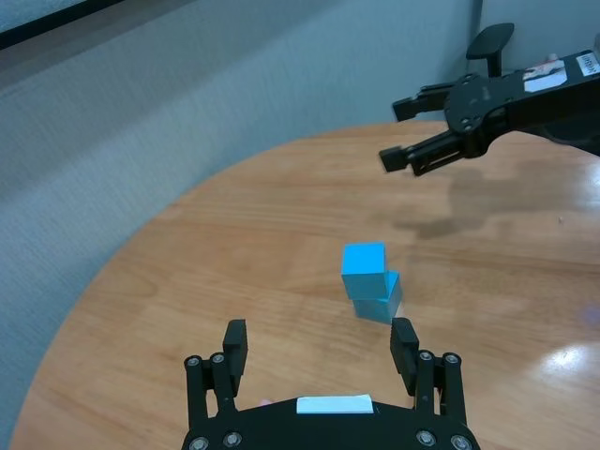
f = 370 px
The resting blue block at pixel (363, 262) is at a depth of 26.4 centimetres.
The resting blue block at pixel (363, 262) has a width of 3.1 centimetres.
